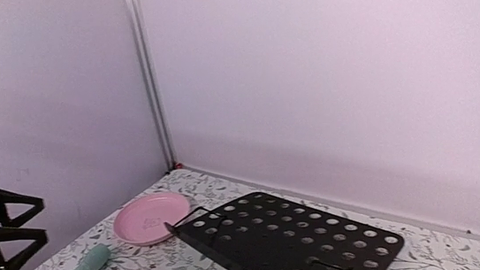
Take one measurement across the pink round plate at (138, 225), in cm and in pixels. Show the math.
Real span ≈ 19.7 cm
Edge pixels: (116, 234), (189, 203)
Apparent span = √((189 - 116)² + (234 - 203)²) = 79 px
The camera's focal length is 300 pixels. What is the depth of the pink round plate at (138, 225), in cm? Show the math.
Distance from the camera = focal length × real span / apparent span = 300 × 19.7 / 79 = 74.8 cm
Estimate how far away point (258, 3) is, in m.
0.570
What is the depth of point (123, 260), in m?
0.605
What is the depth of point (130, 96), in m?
0.849
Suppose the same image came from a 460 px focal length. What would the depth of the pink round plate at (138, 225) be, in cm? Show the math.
Distance from the camera = focal length × real span / apparent span = 460 × 19.7 / 79 = 114.7 cm
